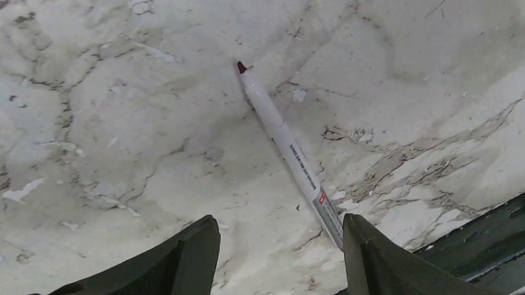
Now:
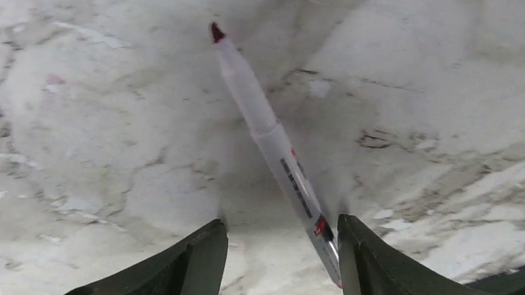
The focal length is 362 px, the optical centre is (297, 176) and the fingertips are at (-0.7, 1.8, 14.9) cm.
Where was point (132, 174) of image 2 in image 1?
[158, 161]
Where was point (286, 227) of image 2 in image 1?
[268, 209]
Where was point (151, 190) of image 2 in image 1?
[168, 176]
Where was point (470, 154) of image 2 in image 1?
[394, 146]
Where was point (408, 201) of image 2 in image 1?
[355, 184]
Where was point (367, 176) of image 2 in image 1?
[327, 163]
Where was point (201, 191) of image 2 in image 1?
[208, 176]
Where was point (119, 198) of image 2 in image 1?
[141, 183]
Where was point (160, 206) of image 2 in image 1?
[173, 190]
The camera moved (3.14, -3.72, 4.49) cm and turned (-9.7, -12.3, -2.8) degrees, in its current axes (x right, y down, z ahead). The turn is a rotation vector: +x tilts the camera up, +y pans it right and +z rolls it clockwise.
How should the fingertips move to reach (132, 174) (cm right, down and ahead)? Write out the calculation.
Same point in image 1: (158, 161)
Lens distortion: small
With the camera's turn undone = (158, 161) rotated by (9.7, 12.3, 2.8) degrees = (242, 96)
Parallax in x = 242 - 132 = 110 px
Pixels from centre = 242 - 297 = -55 px
Depth = (focal length * move right - pixels from centre * move ahead) / parallax = (362 * 3.14 - (-55) * 4.49) / 110 = (1136.68 - (-246.95)) / 110 = 1383.63 / 110 = 12.6 cm
Right of the camera = (x - centre x) * depth / focal length = (132 - 297) * 12.6 / 362 = -5.7 cm
Down from the camera = (y - centre y) * depth / focal length = (174 - 176) * 12.6 / 362 = -0.1 cm
From the fingertips = (right, down, depth) - fingertips = (-5.7, -0.1, 12.6) - (-0.7, 1.8, 14.9) = (-5.0, -1.9, -2.3) cm
If I closed now, would that point be between the fingertips? no
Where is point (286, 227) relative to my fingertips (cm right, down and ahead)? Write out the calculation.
Same point in image 1: (268, 209)
Lens distortion: small
With the camera's turn undone = (268, 209) rotated by (9.7, 12.3, 2.8) degrees = (346, 148)
Parallax in y = 148 - 227 = -79 px
Pixels from centre = 148 - 176 = -28 px
Depth = (focal length * move down - pixels from centre * move ahead) / parallax = (362 * (-3.72) - (-28) * 4.49) / (-79) = (-1346.64 - (-125.72)) / (-79) = -1220.92 / (-79) = 15.5 cm
Right of the camera = (x - centre x) * depth / focal length = (286 - 297) * 15.5 / 362 = -0.5 cm
Down from the camera = (y - centre y) * depth / focal length = (227 - 176) * 15.5 / 362 = 2.2 cm
From the fingertips = (right, down, depth) - fingertips = (-0.5, 2.2, 15.5) - (-0.7, 1.8, 14.9) = (0.2, 0.4, 0.6) cm
If I closed now, would that point be between the fingertips? yes
